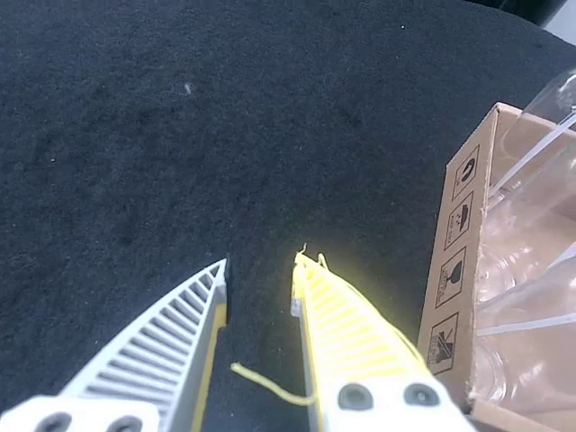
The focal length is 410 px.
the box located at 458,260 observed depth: 18.3 cm
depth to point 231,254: 20.6 cm
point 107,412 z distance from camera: 6.8 cm
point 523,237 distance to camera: 23.4 cm
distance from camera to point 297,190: 23.2 cm
